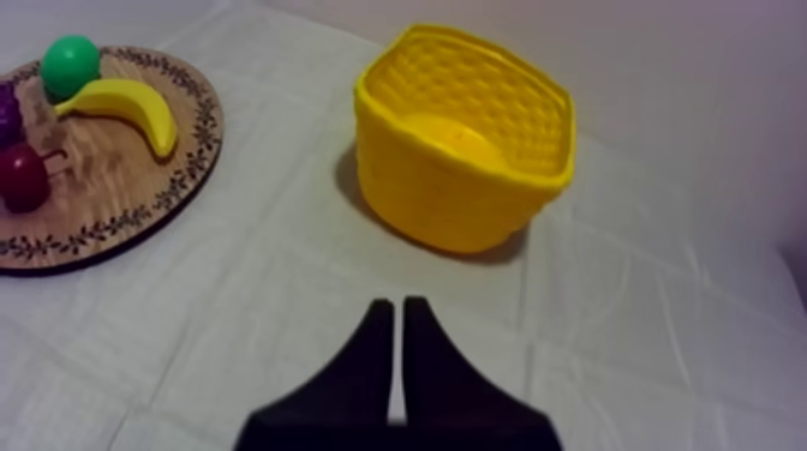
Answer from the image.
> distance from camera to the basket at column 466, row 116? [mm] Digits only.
507
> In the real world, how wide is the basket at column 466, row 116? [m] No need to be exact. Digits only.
0.17
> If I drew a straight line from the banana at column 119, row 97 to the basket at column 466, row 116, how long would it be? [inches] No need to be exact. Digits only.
14
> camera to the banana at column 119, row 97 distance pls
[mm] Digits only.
343
